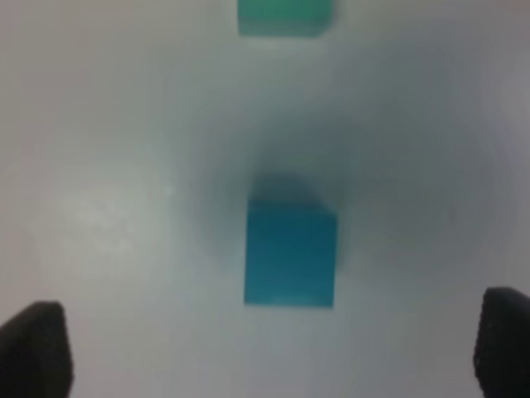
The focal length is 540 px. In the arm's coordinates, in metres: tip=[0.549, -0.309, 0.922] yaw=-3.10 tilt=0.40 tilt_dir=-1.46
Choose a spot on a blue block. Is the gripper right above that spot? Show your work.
Blue block: at (291, 238)
Spot straight below the gripper: (253, 254)
Offset right in the picture: about 0.017 m
Offset up in the picture: about 0.007 m
Picture right, in the arm's axes = (cos(yaw), sin(yaw)) = (cos(-3.10), sin(-3.10)) = (-0.999, -0.042)
Picture up, in the arm's axes = (-sin(yaw), cos(yaw)) = (0.042, -0.999)
Move = offset right * picture right + offset up * picture up = 0.017 * (-0.999, -0.042) + 0.007 * (0.042, -0.999) = (-0.017, -0.008) m
New position = tip + move = (0.549, -0.309) + (-0.017, -0.008) = (0.532, -0.317) m
Distance to move = sqrt((-0.017)^2 + (-0.008)^2) = 0.019 m
Lined up (within 0.02 m)? 0.019 < 0.02, so yes
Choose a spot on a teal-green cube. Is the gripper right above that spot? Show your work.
Teal-green cube: at (285, 4)
Spot straight below the gripper: (253, 254)
Offset right in the picture: about 0.014 m
Offset up in the picture: about 0.109 m
Picture right, in the arm's axes = (cos(yaw), sin(yaw)) = (cos(-3.10), sin(-3.10)) = (-0.999, -0.042)
Picture up, in the arm's axes = (-sin(yaw), cos(yaw)) = (0.042, -0.999)
Move = offset right * picture right + offset up * picture up = 0.014 * (-0.999, -0.042) + 0.109 * (0.042, -0.999) = (-0.009, -0.109) m
New position = tip + move = (0.549, -0.309) + (-0.009, -0.109) = (0.540, -0.418) m
Distance to move = sqrt((-0.009)^2 + (-0.109)^2) = 0.109 m
Lined up (within 0.02 m)? 0.109 >= 0.02, so no
